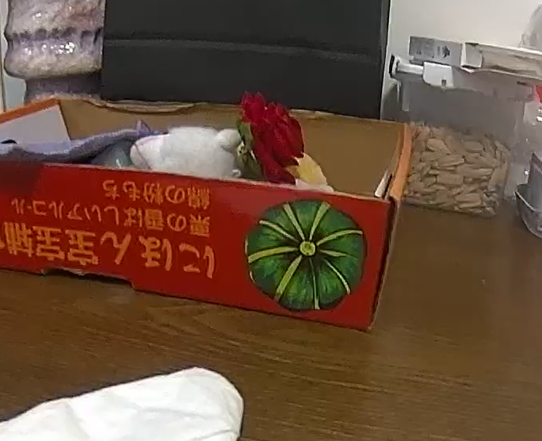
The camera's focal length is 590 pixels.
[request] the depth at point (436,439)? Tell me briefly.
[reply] Point (436,439) lies at roughly 0.213 metres from the camera.
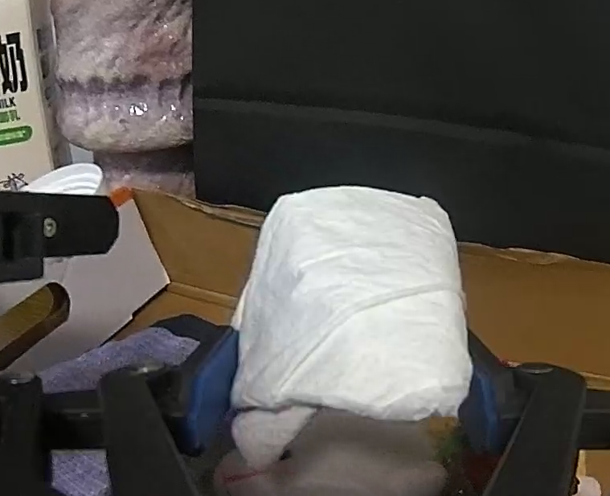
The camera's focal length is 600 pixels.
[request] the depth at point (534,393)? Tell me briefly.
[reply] Point (534,393) lies at roughly 0.087 metres from the camera.
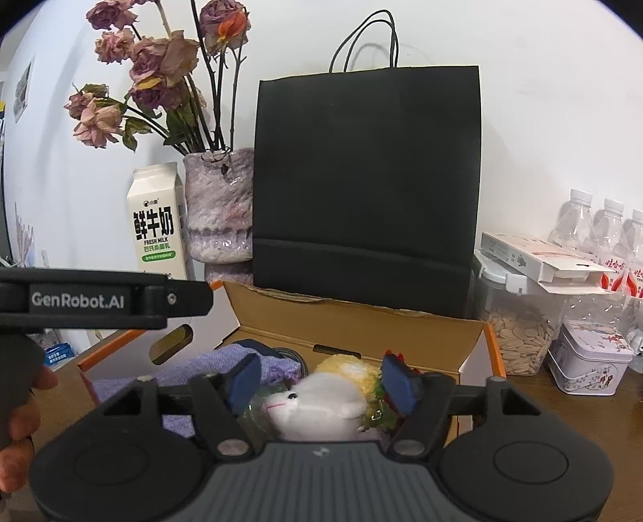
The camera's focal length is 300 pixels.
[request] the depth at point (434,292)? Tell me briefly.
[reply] Point (434,292) lies at roughly 0.283 metres from the camera.
